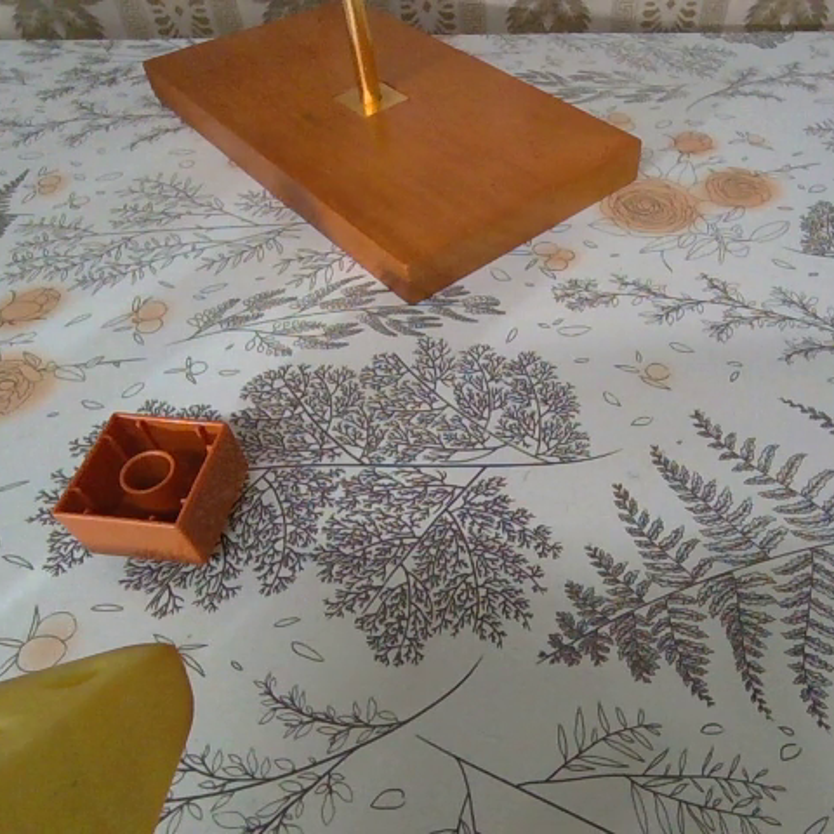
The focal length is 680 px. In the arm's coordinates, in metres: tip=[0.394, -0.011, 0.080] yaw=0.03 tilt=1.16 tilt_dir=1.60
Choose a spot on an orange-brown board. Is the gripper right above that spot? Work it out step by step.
Orange-brown board: pixel (393, 146)
Going straight down, the gripper lands at: (524, 790)
Gap right in the picture ≈ -0.048 m
Gap up in the picture ≈ 0.228 m
Picture right, in the arm's axes = (cos(yaw), sin(yaw)) = (cos(0.03), sin(0.03)) = (1.000, 0.030)
Picture up, in the arm's axes = (-sin(yaw), cos(yaw)) = (-0.030, 1.000)
Move = gap right * picture right + gap up * picture up = -0.048 * (1.000, 0.030) + 0.228 * (-0.030, 1.000) = (-0.055, 0.227) m
Target = tip + move = (0.394, -0.011) + (-0.055, 0.227) = (0.339, 0.216) m
Distance to move = sqrt((-0.055)^2 + 0.227^2) = 0.234 m
Lined up (within 0.02 m)? 0.234 >= 0.02, so no
